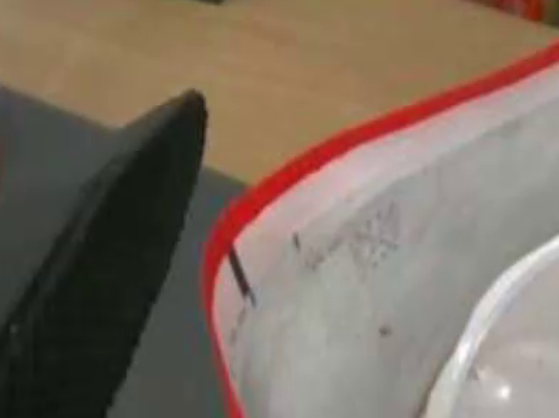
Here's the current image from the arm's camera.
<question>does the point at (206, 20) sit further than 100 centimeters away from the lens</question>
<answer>no</answer>
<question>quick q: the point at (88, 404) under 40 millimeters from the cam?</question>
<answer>no</answer>
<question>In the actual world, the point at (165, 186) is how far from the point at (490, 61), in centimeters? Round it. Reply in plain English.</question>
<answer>The 3D distance between the point at (165, 186) and the point at (490, 61) comes to 59 centimeters.</answer>
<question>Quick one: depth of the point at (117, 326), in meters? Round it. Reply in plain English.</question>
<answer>The estimated depth of the point at (117, 326) from the camera is 0.10 meters.</answer>
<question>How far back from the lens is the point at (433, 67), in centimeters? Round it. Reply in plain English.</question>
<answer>Looking through the camera, the point at (433, 67) is about 65 centimeters away.</answer>
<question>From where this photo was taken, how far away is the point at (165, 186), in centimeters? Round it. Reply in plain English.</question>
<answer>From the lens, the point at (165, 186) is about 11 centimeters away.</answer>
